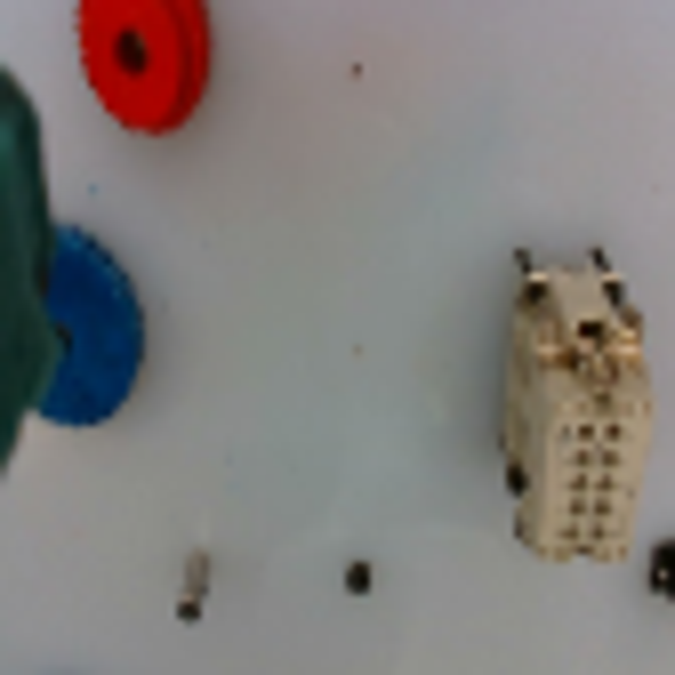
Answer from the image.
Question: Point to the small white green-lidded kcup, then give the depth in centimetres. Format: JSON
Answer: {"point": null, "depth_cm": null}

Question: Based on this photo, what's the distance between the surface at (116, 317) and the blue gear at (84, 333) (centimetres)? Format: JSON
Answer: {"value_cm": 2.1}

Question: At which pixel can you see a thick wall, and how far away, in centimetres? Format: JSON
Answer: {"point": null, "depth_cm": null}

